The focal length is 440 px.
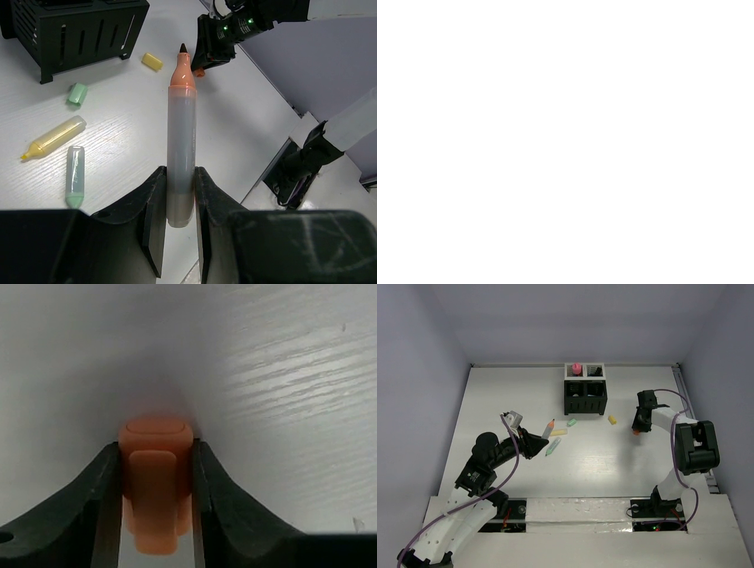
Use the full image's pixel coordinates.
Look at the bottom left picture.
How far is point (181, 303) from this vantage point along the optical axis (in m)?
0.130

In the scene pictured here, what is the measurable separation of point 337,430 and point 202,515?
0.081 m

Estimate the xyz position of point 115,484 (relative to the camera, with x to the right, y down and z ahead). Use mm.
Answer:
(-20, 16, 120)

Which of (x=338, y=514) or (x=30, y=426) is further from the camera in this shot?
(x=338, y=514)

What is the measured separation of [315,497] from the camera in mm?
166

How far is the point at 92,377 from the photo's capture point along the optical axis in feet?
0.461

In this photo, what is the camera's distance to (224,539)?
73mm

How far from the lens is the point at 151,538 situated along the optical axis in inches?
5.83

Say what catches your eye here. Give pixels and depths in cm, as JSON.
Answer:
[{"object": "small orange cap", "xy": [155, 482], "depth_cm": 13.9}]

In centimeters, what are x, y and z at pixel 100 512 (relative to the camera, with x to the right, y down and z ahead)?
(-1.9, 1.8, 9.3)

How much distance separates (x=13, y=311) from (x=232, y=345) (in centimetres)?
6.8

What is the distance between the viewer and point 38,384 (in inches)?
5.55

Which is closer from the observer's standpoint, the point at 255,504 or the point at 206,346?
the point at 255,504

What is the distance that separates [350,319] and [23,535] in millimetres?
110

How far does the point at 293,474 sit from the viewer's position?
0.160m

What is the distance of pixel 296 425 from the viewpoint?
0.495 feet
